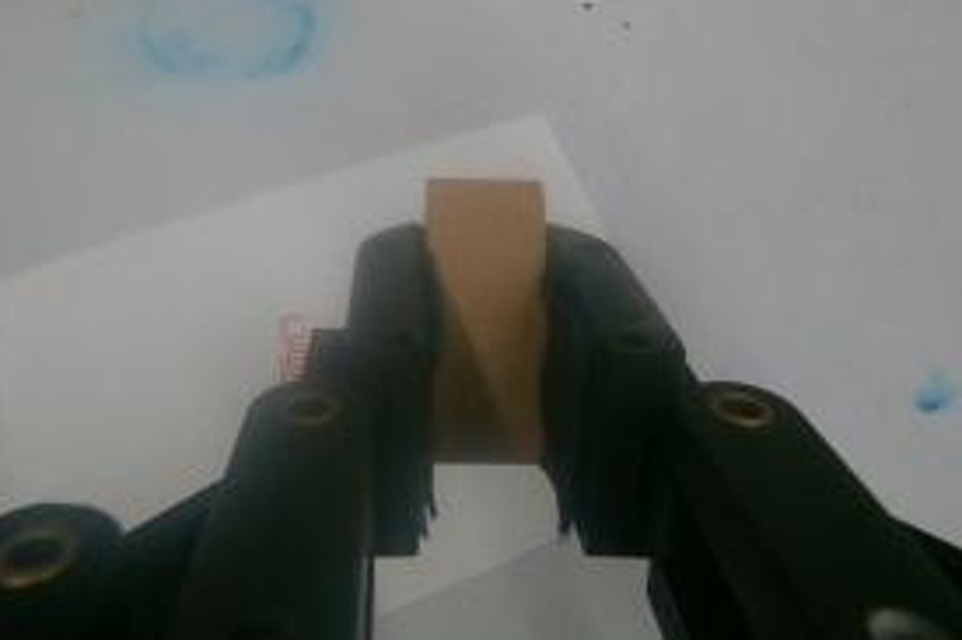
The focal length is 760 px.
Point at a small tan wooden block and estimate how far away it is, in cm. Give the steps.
Location: (484, 215)
Endpoints: (486, 183), (486, 459)
Apparent size = 459 - 183 = 276 px
Real size ≈ 3.8 cm
Depth = focal length * real size / apparent size = 760 * 3.8 / 276 = 10.5 cm
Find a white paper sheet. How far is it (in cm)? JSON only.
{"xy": [134, 333], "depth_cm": 17.6}
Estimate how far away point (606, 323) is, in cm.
8.4
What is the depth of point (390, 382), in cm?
8.0
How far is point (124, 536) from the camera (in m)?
0.06
